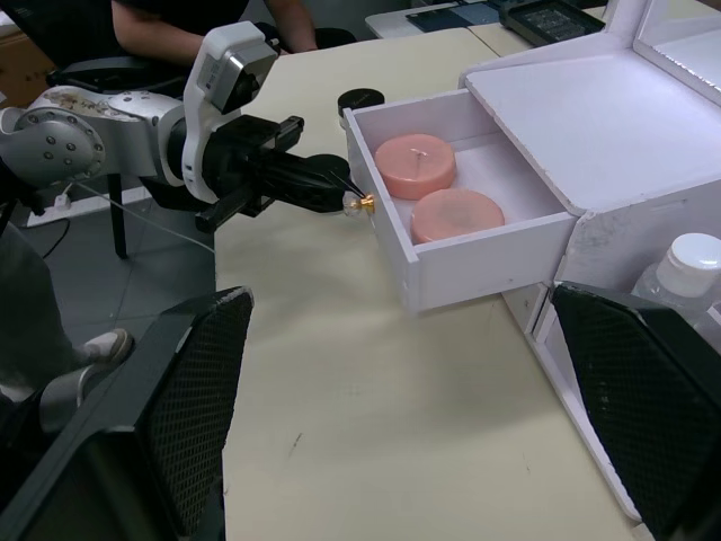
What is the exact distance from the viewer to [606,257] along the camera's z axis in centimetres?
22.3

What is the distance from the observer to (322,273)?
0.339 m

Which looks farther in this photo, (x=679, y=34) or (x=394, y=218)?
(x=679, y=34)

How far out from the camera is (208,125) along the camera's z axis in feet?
0.886

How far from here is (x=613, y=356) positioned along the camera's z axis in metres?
0.078

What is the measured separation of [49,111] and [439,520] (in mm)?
334

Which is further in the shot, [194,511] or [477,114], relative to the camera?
[477,114]

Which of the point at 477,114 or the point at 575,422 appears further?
the point at 477,114

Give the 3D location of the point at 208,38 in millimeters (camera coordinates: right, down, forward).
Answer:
(-82, -123, 236)

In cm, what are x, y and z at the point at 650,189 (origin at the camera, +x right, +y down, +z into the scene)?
(13.9, -3.7, 20.9)

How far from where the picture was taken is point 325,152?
447 mm

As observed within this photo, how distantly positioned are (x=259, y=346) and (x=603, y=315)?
0.249 m

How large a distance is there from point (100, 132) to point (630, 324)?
0.322m

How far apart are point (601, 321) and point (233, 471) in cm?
22.6

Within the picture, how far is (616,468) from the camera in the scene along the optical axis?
3.07 inches

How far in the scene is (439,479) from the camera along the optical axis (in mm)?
239

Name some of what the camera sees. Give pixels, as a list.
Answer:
- seated person (170,23)

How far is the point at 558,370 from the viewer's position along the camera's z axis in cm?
26.9
